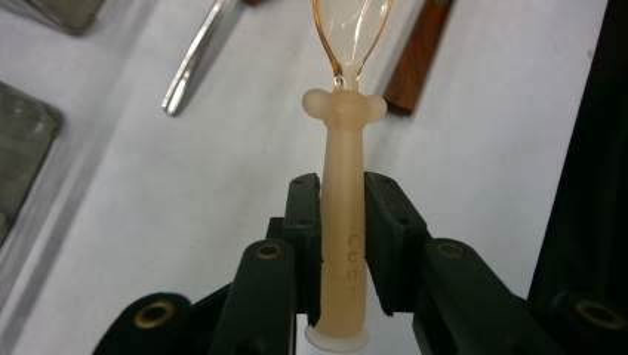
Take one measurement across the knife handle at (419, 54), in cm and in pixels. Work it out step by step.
Physical span: about 1.4 cm
Opposite edges: (405, 48), (431, 59)
Apparent span = sqrt((431 - 405)^2 + (59 - 48)^2) = 28 px
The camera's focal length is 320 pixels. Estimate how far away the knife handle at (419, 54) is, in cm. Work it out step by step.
Distance from the camera = focal length * physical span / apparent span = 320 * 1.4 / 28 = 16.0 cm
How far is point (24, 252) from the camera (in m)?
0.152
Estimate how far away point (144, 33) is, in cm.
16.9
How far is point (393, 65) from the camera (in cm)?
16.4
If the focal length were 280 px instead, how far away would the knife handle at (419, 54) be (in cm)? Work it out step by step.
Distance from the camera = focal length * physical span / apparent span = 280 * 1.4 / 28 = 14.0 cm
